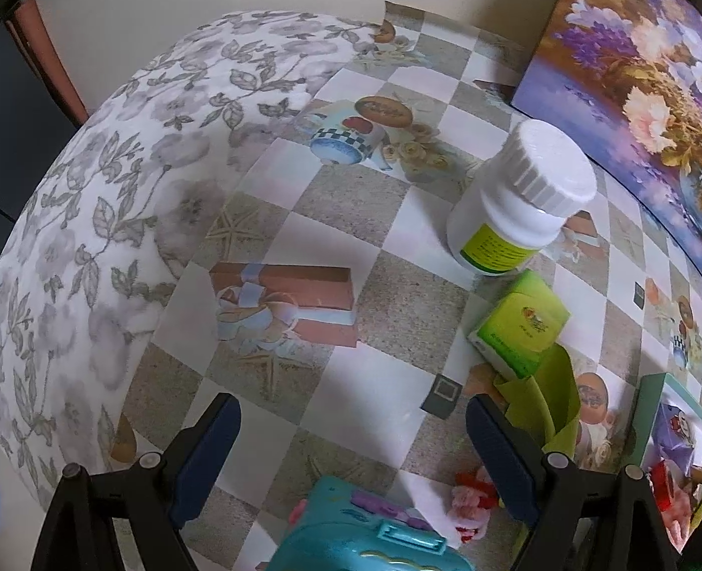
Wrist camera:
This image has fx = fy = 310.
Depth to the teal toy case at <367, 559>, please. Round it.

7 cm

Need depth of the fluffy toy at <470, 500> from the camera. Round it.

14 cm

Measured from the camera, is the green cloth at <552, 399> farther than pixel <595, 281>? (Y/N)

N

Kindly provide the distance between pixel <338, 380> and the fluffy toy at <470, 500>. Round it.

11 cm

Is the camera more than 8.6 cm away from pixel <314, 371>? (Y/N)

Y

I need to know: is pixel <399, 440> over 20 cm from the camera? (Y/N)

N

